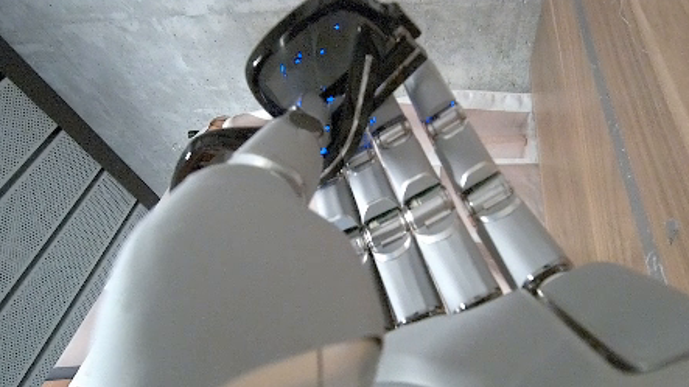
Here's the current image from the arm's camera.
Distance from point (5, 199) to point (675, 157)?
1. 116.3 inches
2. 63.0 inches

2. 63.0 inches

Does point (5, 199) sit beyond the 100 inches mark from the camera?
1. Yes
2. No

2. No

Tell me the distance from the viewpoint to point (64, 72).
1. 66.9 inches
2. 47.5 inches

2. 47.5 inches

